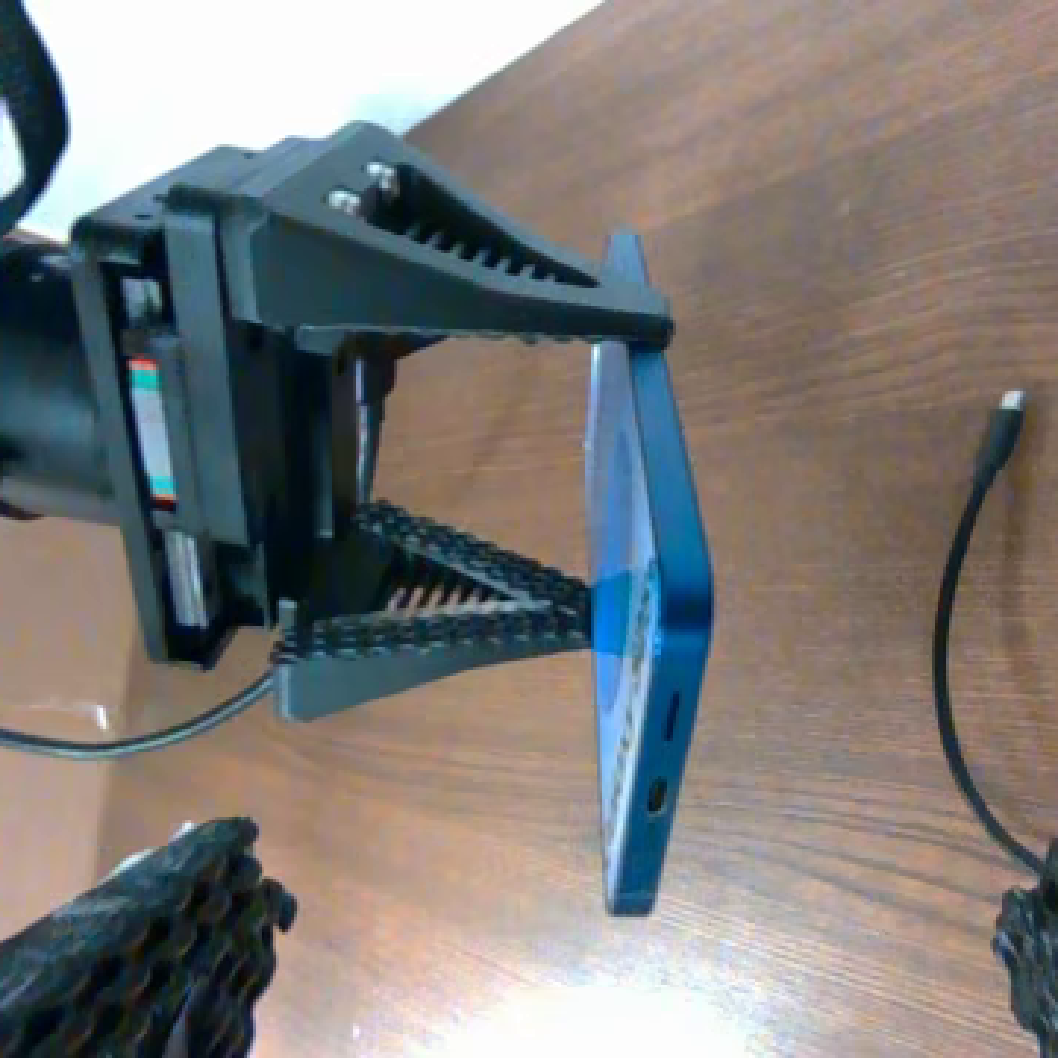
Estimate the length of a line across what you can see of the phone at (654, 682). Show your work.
Real size ≈ 9.1 cm
Edge pixels: (642, 346), (661, 866)
Size in the image = √((661 − 642)² + (866 − 346)²) = 520 px
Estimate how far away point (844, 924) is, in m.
0.306
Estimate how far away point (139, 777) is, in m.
0.794
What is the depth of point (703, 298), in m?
0.410
